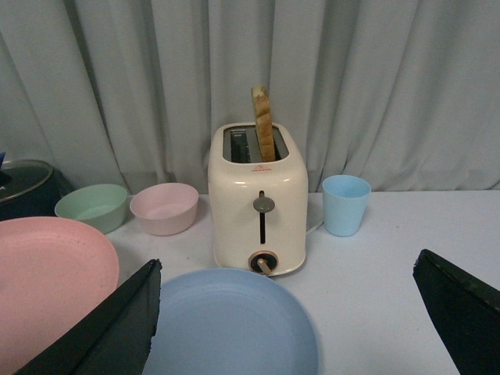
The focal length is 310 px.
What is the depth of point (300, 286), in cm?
42.3
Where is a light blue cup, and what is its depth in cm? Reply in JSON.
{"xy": [346, 205], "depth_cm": 47.6}
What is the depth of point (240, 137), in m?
0.50
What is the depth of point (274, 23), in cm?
43.0
